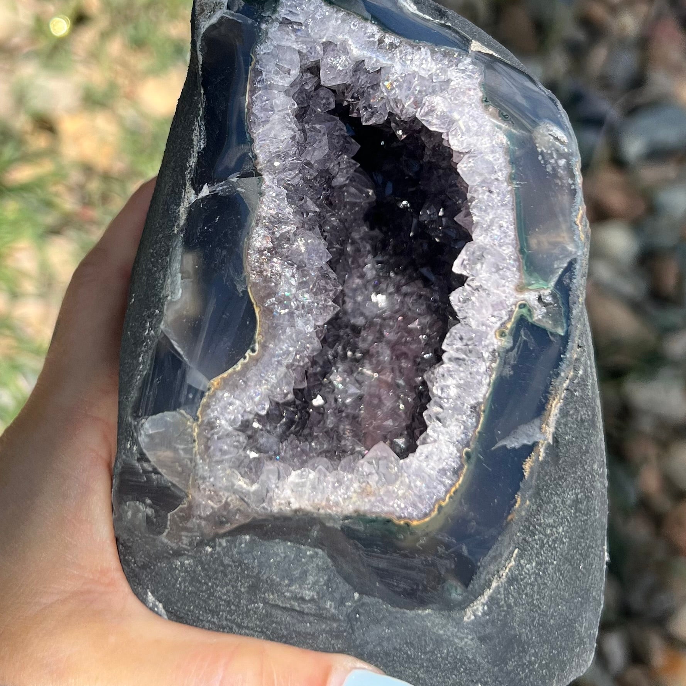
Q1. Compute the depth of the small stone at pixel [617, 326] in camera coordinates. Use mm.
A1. roughly 558 mm

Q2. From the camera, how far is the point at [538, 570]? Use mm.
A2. roughly 379 mm

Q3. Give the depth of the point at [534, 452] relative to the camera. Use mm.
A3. roughly 360 mm

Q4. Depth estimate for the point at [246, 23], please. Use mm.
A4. roughly 357 mm

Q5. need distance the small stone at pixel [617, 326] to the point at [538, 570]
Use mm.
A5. roughly 212 mm

